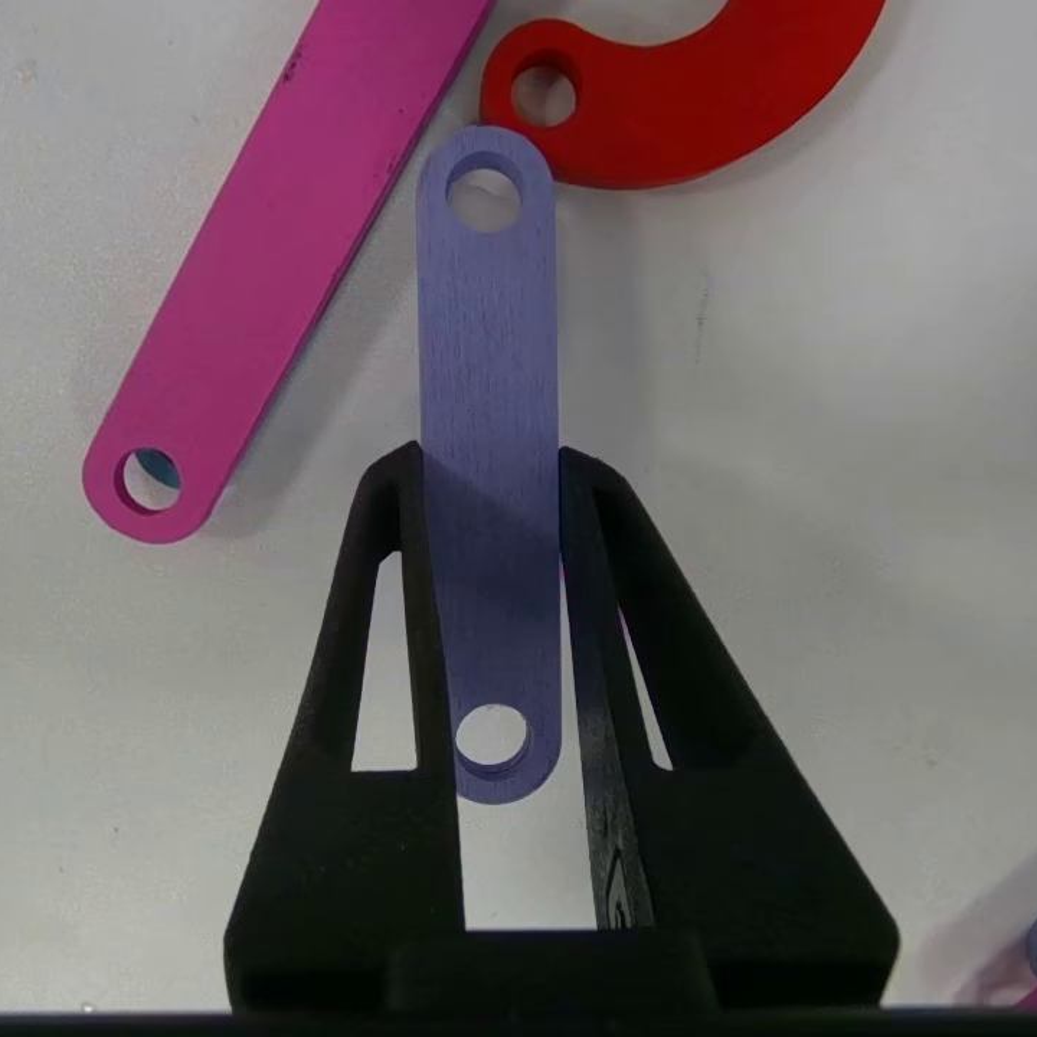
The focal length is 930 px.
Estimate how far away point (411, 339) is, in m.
0.142
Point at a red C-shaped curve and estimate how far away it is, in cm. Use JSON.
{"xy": [677, 100], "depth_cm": 13.0}
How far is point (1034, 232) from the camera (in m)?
0.139
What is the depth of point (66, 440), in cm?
14.5
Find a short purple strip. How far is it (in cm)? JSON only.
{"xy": [488, 330], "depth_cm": 11.6}
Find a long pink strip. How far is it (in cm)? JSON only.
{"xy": [288, 247], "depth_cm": 13.2}
